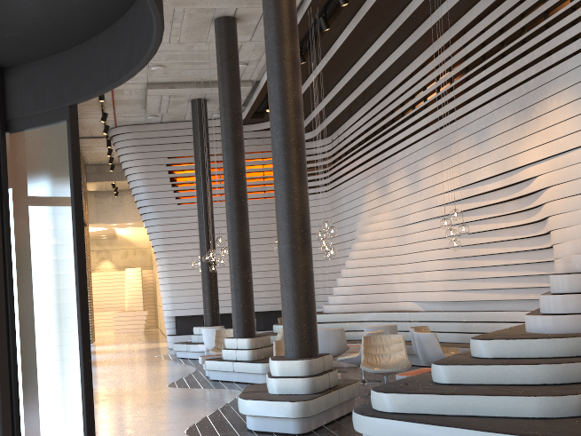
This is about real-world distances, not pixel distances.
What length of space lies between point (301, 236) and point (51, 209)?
4637 mm

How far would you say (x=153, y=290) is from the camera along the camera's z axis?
39.3 metres

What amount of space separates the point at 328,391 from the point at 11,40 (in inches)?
219

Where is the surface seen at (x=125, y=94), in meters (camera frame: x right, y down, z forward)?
(-3.80, -2.83, 17.96)

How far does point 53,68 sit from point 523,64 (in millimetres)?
7831

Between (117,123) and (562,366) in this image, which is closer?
(562,366)

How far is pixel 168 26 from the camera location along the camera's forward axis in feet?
43.7

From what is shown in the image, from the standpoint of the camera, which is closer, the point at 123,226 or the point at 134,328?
the point at 134,328

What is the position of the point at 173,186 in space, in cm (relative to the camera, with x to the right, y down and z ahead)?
(-320, -87, 2126)

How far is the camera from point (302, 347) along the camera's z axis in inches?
327

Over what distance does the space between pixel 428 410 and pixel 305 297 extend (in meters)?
2.38

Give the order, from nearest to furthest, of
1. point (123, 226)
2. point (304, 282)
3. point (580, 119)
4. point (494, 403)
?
point (494, 403) < point (304, 282) < point (580, 119) < point (123, 226)

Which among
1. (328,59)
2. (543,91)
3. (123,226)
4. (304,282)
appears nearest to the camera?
(304,282)

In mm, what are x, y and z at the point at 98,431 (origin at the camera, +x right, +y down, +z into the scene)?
(-2139, 2378, 8496)

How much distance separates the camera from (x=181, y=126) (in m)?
21.1

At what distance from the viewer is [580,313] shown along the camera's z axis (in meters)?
7.14

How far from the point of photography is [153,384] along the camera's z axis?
1276 cm

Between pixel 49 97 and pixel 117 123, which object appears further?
pixel 117 123

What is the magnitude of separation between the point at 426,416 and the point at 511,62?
20.6ft

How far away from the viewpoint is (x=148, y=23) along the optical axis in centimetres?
315

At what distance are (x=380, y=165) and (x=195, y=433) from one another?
9.28 m

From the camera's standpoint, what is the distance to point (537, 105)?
400 inches

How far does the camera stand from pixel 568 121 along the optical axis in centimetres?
949
